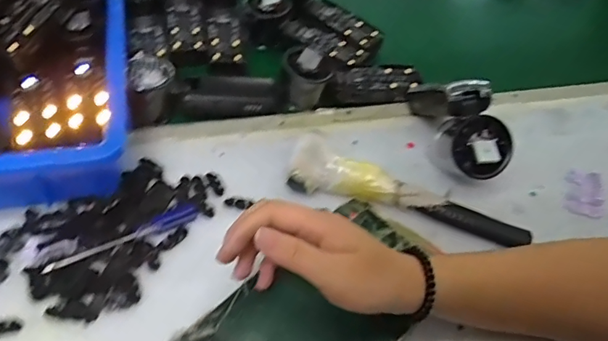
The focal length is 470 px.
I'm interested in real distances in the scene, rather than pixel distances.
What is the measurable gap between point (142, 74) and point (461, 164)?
334 mm

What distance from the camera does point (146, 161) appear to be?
0.461 meters

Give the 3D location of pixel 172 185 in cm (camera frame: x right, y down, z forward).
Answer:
(-12.4, 1.4, 44.7)

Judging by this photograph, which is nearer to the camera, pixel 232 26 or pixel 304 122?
pixel 304 122

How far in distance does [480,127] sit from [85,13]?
0.426m

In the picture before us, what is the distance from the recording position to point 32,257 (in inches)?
15.07

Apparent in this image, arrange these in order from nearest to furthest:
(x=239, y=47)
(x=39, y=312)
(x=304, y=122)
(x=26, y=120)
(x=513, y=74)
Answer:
(x=39, y=312)
(x=26, y=120)
(x=304, y=122)
(x=239, y=47)
(x=513, y=74)

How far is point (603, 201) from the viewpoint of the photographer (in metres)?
0.457

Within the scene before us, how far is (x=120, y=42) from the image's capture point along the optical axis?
1.519 ft

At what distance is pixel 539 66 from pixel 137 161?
0.818 metres

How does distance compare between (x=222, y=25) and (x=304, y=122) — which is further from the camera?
(x=222, y=25)

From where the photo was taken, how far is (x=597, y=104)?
1.843 ft

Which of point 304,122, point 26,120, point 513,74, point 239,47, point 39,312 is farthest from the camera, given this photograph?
point 513,74

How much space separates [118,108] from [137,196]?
80 mm

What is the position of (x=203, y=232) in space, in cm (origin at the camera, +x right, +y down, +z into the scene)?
(-8.8, 5.4, 41.4)

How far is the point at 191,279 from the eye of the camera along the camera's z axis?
0.386 meters

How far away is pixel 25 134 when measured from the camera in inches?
17.13

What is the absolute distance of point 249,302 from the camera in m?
0.351

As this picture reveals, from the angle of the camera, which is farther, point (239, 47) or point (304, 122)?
point (239, 47)

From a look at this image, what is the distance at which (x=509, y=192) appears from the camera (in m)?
0.462

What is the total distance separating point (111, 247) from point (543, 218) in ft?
1.285

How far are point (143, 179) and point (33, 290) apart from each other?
0.418 ft

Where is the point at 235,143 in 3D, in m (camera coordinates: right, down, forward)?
(-0.069, -0.028, 0.483)
